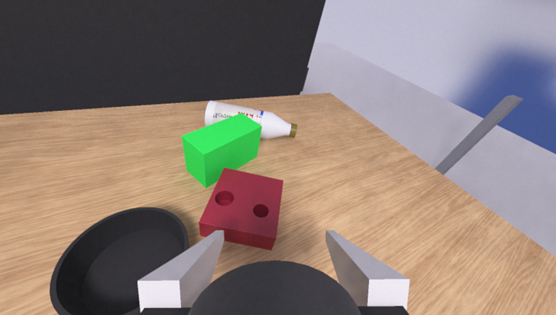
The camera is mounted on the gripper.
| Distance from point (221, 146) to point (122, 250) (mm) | 166 |
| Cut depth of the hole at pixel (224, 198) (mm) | 20 |
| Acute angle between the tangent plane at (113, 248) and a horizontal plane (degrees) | 1 |
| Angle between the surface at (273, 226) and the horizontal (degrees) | 0 |
